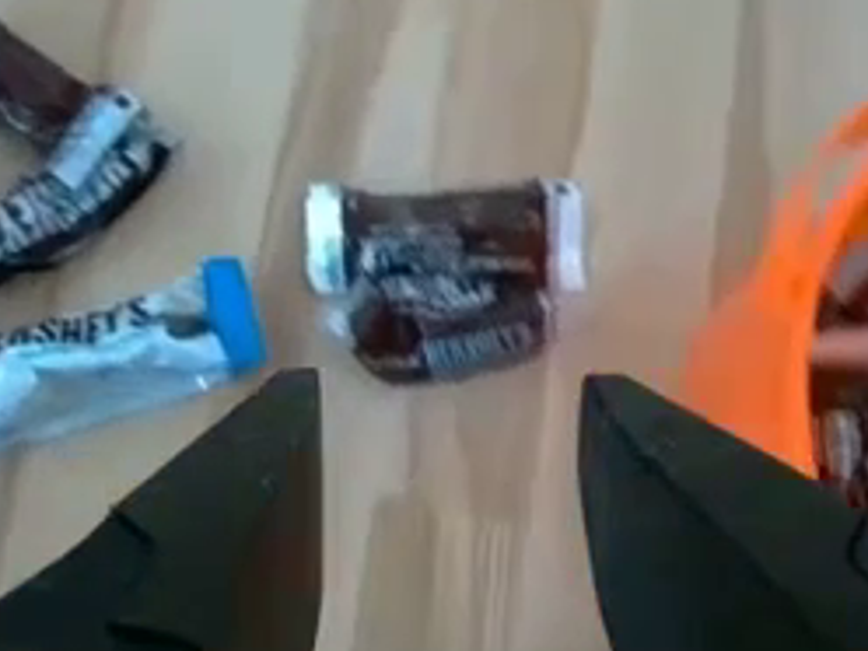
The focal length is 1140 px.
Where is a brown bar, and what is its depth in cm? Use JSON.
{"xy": [439, 250], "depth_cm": 31.6}
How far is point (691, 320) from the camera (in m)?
0.330
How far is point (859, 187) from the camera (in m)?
0.218
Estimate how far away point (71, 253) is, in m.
0.313
